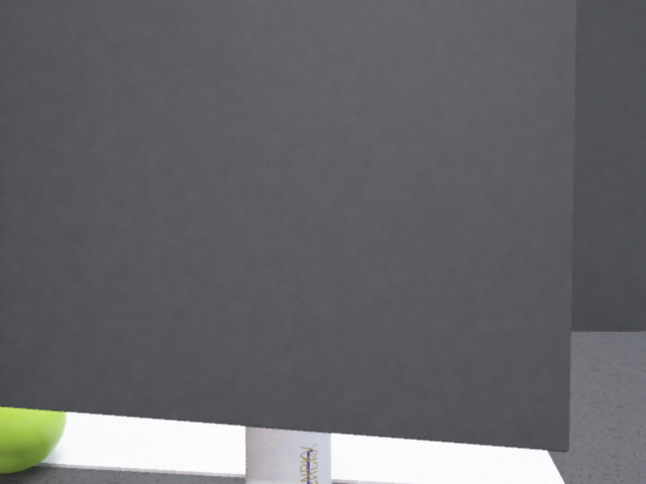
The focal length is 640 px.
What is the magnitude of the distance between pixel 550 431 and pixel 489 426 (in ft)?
0.06

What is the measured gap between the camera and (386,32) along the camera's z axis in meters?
0.21

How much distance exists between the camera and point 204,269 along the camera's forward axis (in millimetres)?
230

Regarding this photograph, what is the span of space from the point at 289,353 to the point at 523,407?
8.0 cm

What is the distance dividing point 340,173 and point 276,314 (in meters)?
0.05

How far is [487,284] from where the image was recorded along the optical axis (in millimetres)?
207

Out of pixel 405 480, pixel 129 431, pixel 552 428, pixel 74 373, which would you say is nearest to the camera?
pixel 552 428

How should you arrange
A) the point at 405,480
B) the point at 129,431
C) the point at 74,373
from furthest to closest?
the point at 129,431
the point at 405,480
the point at 74,373

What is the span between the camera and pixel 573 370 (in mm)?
711

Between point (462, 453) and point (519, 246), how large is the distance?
0.31 meters

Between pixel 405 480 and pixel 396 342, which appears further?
pixel 405 480

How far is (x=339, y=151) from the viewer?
216mm

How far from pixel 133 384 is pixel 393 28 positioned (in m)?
0.16

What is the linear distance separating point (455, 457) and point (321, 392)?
27.9cm

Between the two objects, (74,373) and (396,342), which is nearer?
(396,342)

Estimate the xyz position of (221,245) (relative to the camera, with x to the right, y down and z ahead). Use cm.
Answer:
(-3.6, 0.1, 22.8)

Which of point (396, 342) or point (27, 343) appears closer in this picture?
point (396, 342)

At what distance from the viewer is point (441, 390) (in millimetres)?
213

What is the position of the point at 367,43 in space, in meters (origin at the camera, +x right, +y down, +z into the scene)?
(0.015, -0.066, 0.212)

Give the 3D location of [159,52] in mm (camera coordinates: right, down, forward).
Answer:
(-59, -68, 230)

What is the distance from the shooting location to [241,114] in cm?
22.4

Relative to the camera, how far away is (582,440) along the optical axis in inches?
19.75

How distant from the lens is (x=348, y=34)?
0.699 ft
